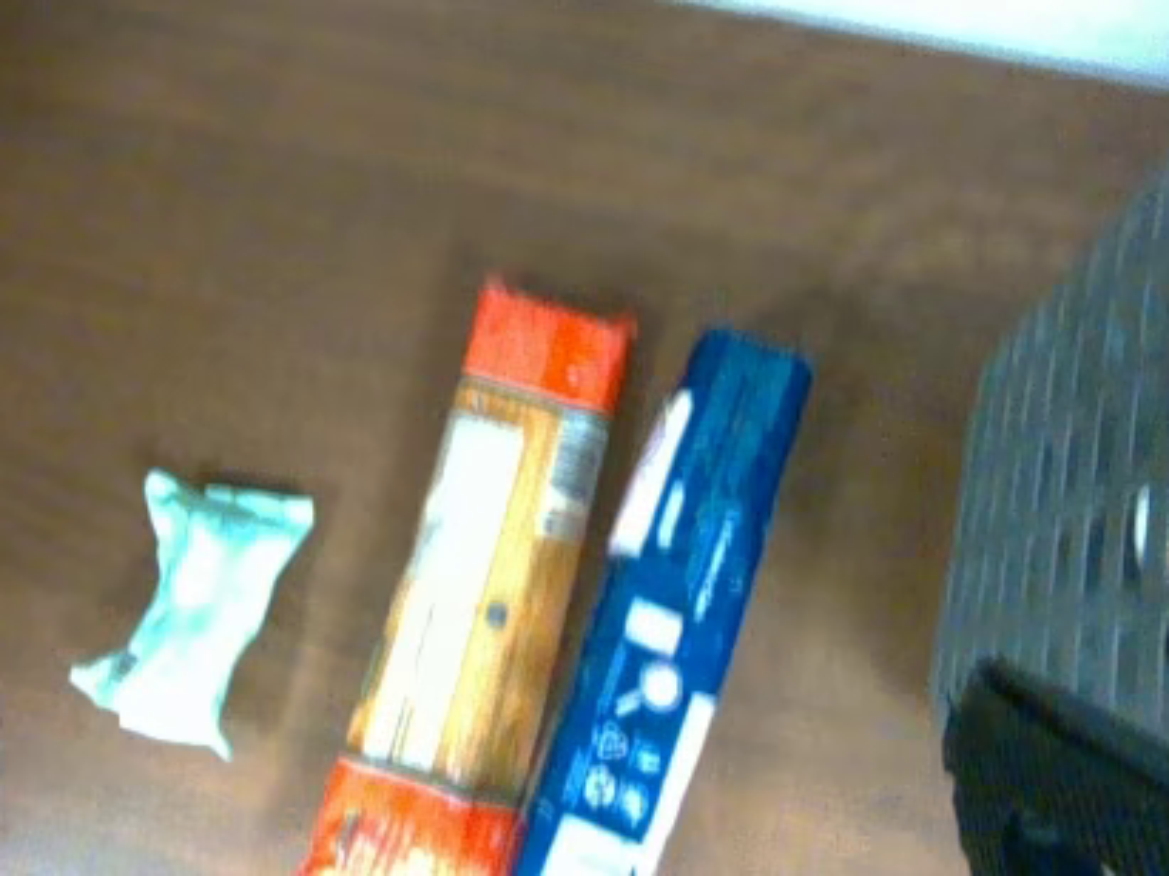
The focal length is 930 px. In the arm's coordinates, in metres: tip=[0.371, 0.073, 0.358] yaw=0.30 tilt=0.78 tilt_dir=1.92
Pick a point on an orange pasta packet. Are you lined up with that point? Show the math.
Orange pasta packet: at (413, 837)
Going straight down, the gripper lands at: (546, 698)
Gap right in the image ≈ -0.056 m
Gap up in the image ≈ -0.057 m
Image right, in the arm's axes = (cos(yaw), sin(yaw)) = (cos(0.30), sin(0.30)) = (0.955, 0.296)
Image up, in the arm's axes = (-sin(yaw), cos(yaw)) = (-0.296, 0.955)
Move = gap right · image right + gap up · image up = -0.056 · (0.955, 0.296) + (-0.057) · (-0.296, 0.955) = (-0.037, -0.071) m
New position = tip + move = (0.371, 0.073) + (-0.037, -0.071) = (0.334, 0.002) m
Length of the move = √((-0.037)² + (-0.071)²) = 0.080 m
Lined up (within 0.02 m)? 0.080 ≥ 0.02, so no
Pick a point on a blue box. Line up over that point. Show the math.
Blue box: at (686, 541)
Going straight down, the gripper lands at: (546, 698)
Gap right in the image ≈ 0.061 m
Gap up in the image ≈ 0.064 m
Image right, in the arm's axes = (cos(yaw), sin(yaw)) = (cos(0.30), sin(0.30)) = (0.955, 0.296)
Image up, in the arm's axes = (-sin(yaw), cos(yaw)) = (-0.296, 0.955)
Move = gap right · image right + gap up · image up = 0.061 · (0.955, 0.296) + 0.064 · (-0.296, 0.955) = (0.039, 0.079) m
New position = tip + move = (0.371, 0.073) + (0.039, 0.079) = (0.410, 0.152) m
Length of the move = √(0.039² + 0.079²) = 0.088 m
Already lined up (within 0.02 m)? 0.088 ≥ 0.02, so no
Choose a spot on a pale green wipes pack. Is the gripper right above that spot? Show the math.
Pale green wipes pack: at (231, 530)
Going straight down, the gripper lands at: (546, 698)
Gap right in the image ≈ -0.150 m
Gap up in the image ≈ 0.076 m
Image right, in the arm's axes = (cos(yaw), sin(yaw)) = (cos(0.30), sin(0.30)) = (0.955, 0.296)
Image up, in the arm's axes = (-sin(yaw), cos(yaw)) = (-0.296, 0.955)
Move = gap right · image right + gap up · image up = -0.150 · (0.955, 0.296) + 0.076 · (-0.296, 0.955) = (-0.166, 0.028) m
New position = tip + move = (0.371, 0.073) + (-0.166, 0.028) = (0.205, 0.101) m
Length of the move = √((-0.166)² + 0.028²) = 0.168 m
Lined up (within 0.02 m)? 0.168 ≥ 0.02, so no
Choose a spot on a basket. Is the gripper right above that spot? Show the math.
Basket: at (1141, 385)
Going straight down, the gripper lands at: (546, 698)
Gap right in the image ≈ 0.172 m
Gap up in the image ≈ 0.085 m
Image right, in the arm's axes = (cos(yaw), sin(yaw)) = (cos(0.30), sin(0.30)) = (0.955, 0.296)
Image up, in the arm's axes = (-sin(yaw), cos(yaw)) = (-0.296, 0.955)
Move = gap right · image right + gap up · image up = 0.172 · (0.955, 0.296) + 0.085 · (-0.296, 0.955) = (0.139, 0.132) m
New position = tip + move = (0.371, 0.073) + (0.139, 0.132) = (0.510, 0.205) m
Length of the move = √(0.139² + 0.132²) = 0.192 m
Lined up (within 0.02 m)? 0.192 ≥ 0.02, so no
